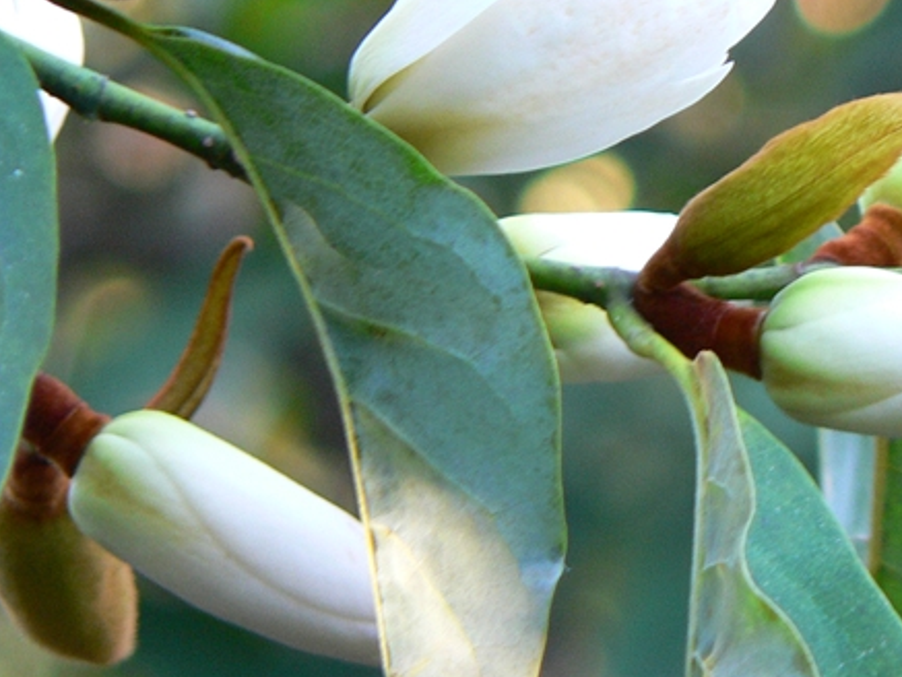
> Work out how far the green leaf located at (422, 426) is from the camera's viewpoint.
About 20.3 cm
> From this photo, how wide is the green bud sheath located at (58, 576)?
About 1.0 cm
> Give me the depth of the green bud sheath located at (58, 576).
About 23.2 cm
